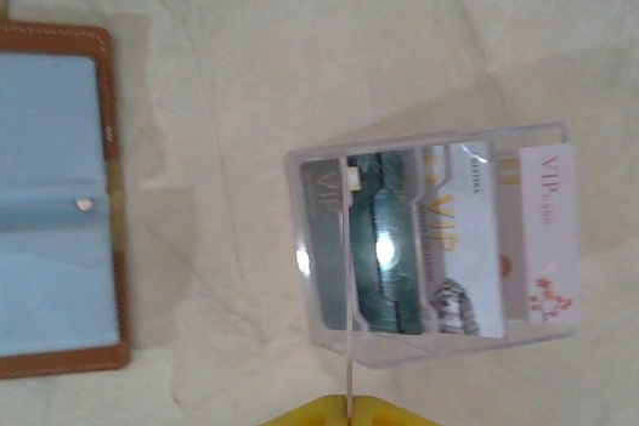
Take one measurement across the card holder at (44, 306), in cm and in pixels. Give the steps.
True size ≈ 15.8 cm
Opposite edges: (44, 24), (44, 374)
Size in pixels = 374 - 24 = 350 px
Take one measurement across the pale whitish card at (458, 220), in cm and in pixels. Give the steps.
True size ≈ 9.1 cm
Opposite edges: (453, 145), (466, 332)
Size in pixels = √((466 - 453)² + (332 - 145)²) = 187 px
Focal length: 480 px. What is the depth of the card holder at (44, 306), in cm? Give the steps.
Depth = focal length · true size / size in pixels = 480 · 15.8 / 350 = 21.7 cm
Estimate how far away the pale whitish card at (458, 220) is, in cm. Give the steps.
Depth = focal length · true size / size in pixels = 480 · 9.1 / 187 = 23.4 cm
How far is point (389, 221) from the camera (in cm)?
22.2
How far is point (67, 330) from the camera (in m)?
0.220
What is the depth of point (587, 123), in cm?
28.8
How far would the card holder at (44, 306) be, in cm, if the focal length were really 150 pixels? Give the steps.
Depth = focal length · true size / size in pixels = 150 · 15.8 / 350 = 6.8 cm
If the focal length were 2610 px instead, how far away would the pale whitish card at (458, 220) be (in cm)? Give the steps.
Depth = focal length · true size / size in pixels = 2610 · 9.1 / 187 = 127.0 cm
